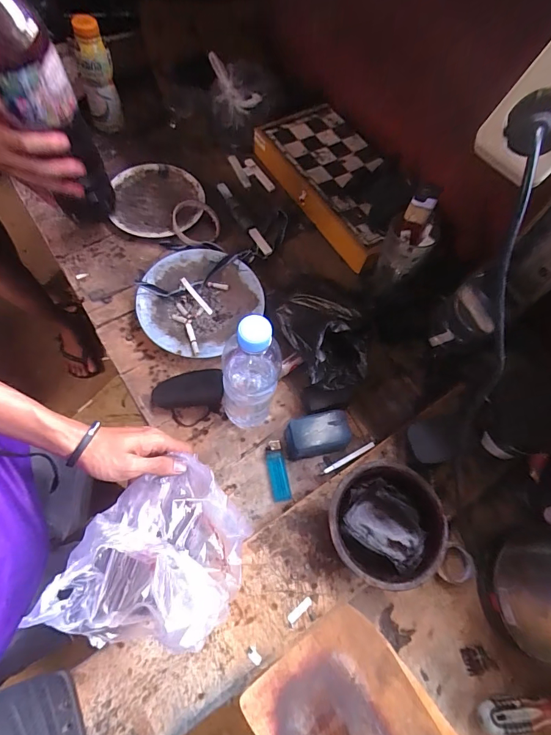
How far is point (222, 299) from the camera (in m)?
0.602
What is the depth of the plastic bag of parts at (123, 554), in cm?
38.4
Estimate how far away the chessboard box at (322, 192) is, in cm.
72.6
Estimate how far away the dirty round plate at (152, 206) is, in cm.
69.5
